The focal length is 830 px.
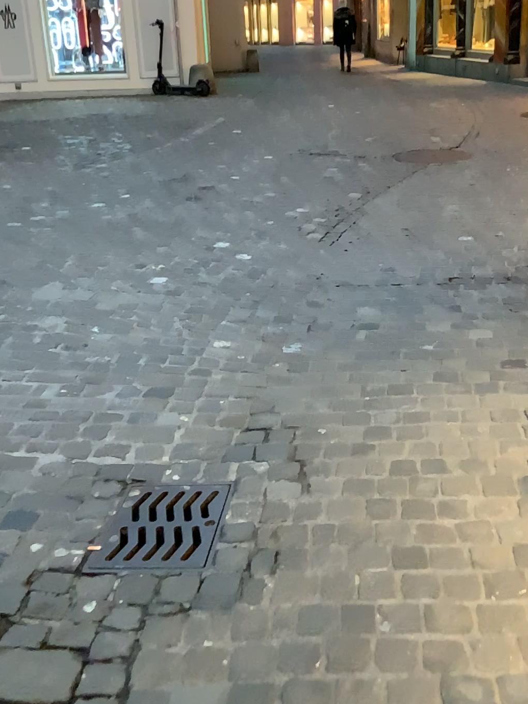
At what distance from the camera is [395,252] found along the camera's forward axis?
444 cm

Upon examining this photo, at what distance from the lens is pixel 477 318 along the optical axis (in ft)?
11.1

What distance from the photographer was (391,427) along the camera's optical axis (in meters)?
2.61

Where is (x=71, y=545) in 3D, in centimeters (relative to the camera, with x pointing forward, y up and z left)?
(220, -50, 50)

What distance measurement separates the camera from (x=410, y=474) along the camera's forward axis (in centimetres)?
235

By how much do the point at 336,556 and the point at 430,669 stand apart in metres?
0.42

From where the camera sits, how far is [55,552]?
7.10 ft

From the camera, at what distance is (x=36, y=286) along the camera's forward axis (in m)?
4.18

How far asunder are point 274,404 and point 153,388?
470mm

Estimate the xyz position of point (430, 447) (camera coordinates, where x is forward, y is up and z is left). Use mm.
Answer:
(2474, -283, -496)

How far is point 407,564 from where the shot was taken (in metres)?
1.98

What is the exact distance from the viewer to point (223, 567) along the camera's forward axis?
206 cm

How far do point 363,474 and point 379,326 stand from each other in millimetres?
1171

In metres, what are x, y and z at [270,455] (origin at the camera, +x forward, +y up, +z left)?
(2.55, -0.31, -0.02)

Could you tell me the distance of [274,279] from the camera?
163 inches

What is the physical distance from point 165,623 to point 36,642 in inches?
11.0
